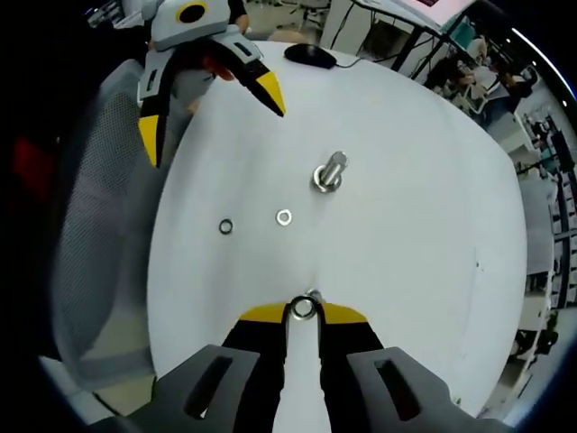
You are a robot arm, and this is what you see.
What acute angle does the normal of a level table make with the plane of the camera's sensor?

Approximately 77 deg.

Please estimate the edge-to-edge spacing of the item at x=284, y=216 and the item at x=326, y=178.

Approximately 43 millimeters.

